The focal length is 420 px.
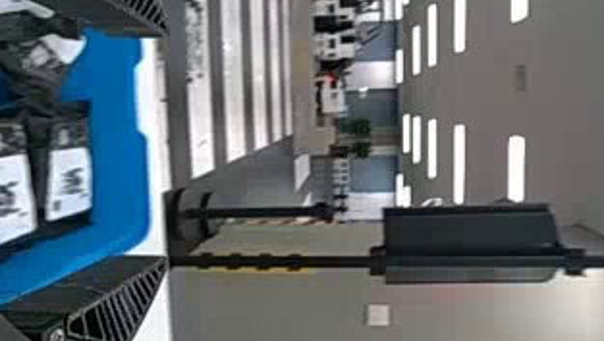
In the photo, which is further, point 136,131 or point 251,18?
point 251,18

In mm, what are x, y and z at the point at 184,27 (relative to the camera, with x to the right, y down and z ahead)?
(-728, -887, 2563)

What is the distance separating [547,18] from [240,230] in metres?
3.159

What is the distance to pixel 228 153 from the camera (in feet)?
11.400

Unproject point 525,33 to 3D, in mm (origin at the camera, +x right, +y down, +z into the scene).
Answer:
(2201, -1348, 3936)

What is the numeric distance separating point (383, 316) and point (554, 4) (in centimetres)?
291.1

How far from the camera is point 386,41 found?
32.715 feet

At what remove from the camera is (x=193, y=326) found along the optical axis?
2695 mm

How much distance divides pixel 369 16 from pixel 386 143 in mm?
3143

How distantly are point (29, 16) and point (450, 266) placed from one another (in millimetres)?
1664

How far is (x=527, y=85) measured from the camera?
3.937 meters

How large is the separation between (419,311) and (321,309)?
59.1 centimetres

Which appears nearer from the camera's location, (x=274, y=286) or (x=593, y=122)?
(x=274, y=286)

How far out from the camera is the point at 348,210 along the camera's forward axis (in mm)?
10314

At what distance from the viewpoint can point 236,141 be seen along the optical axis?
12.061 feet

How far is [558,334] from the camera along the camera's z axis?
245.0 centimetres

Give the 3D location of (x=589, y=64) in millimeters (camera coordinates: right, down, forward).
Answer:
(2059, -759, 2856)

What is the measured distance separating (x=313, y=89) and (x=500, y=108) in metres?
3.633

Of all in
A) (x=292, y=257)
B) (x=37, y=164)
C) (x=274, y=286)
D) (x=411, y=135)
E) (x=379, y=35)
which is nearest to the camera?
(x=37, y=164)

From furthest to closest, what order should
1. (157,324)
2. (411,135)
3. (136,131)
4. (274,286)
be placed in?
(411,135)
(274,286)
(157,324)
(136,131)

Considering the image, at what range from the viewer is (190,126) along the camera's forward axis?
2.672 m

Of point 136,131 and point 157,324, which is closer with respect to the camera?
point 136,131

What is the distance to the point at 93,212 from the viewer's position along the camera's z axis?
47.2 centimetres
